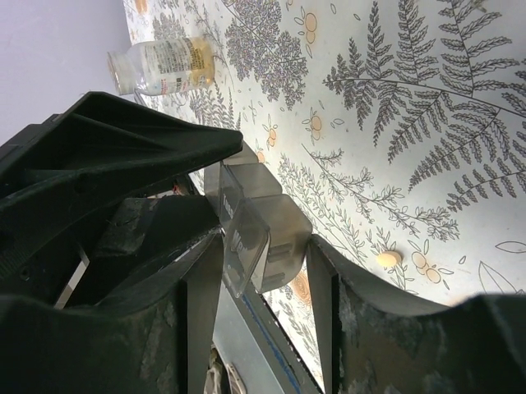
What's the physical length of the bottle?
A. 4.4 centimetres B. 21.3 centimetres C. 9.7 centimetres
C.

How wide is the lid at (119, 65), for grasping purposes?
2.1 centimetres

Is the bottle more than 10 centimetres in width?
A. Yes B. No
B.

